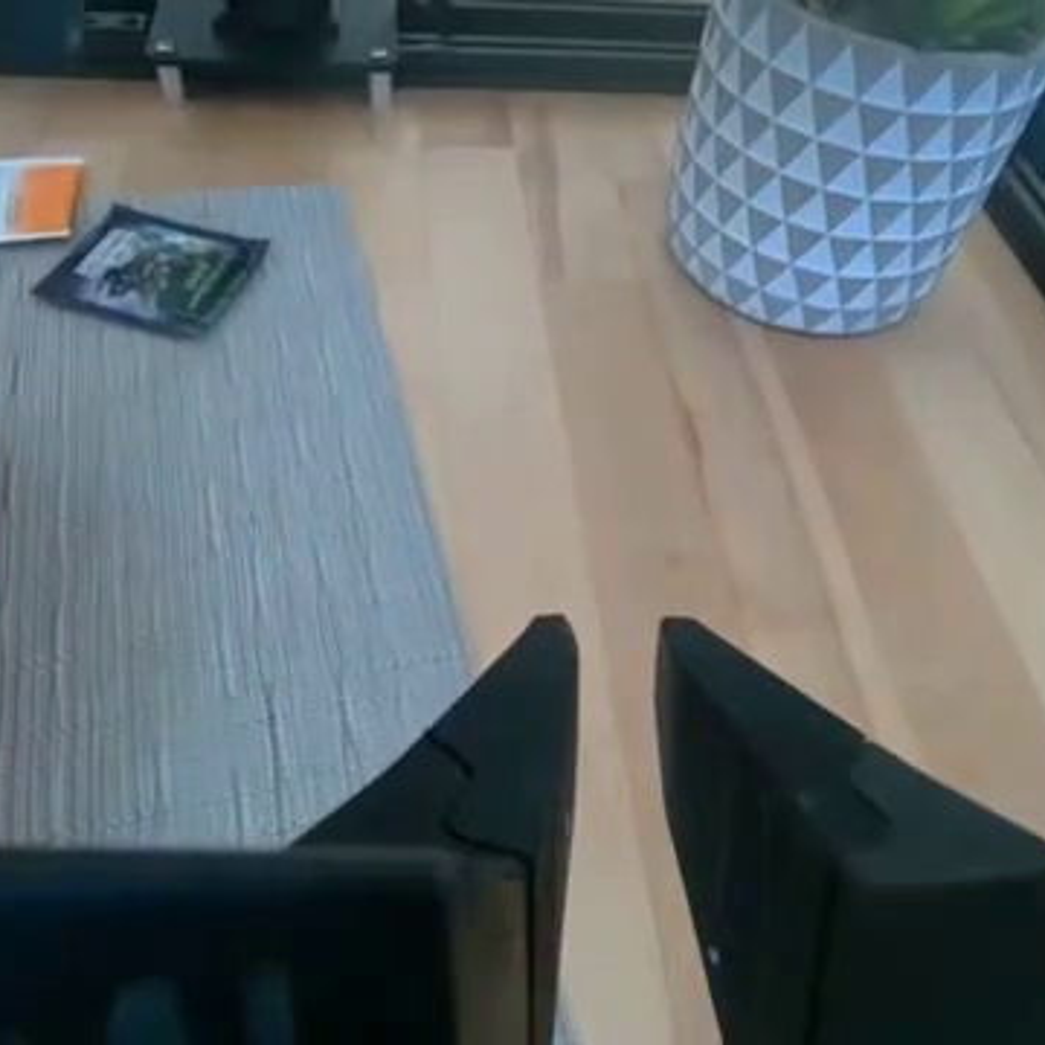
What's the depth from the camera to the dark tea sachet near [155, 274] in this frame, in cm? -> 39.0 centimeters
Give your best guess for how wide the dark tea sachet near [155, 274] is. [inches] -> 2.9 inches
